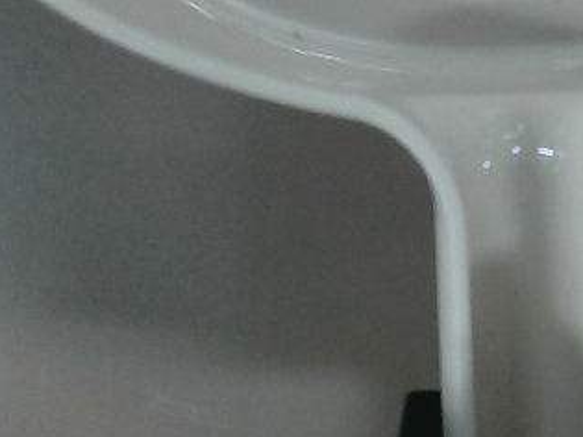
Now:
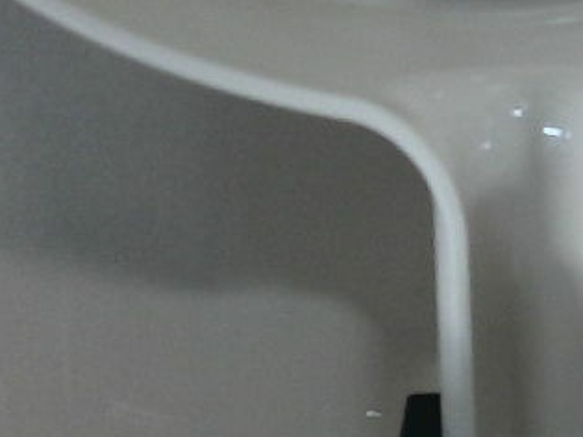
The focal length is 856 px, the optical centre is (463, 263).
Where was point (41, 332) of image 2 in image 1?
[86, 320]
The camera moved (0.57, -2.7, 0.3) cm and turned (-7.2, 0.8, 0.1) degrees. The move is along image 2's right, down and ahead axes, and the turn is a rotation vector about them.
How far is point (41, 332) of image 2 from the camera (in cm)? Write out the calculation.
Same point in image 1: (86, 320)
Lens distortion: small
Corrected for the turn = (86, 320) rotated by (7.2, -0.8, -0.1) degrees = (72, 213)
Shift in y = 213 - 332 = -119 px
Pixels from centre = 213 - 263 = -50 px
Depth = (focal length × move down - pixels from centre × move ahead) / shift = (856 × (-2.7) - (-50) × 0.3) / (-119) = (-2311.2 - (-15)) / (-119) = -2296.2 / (-119) = 19.3 cm
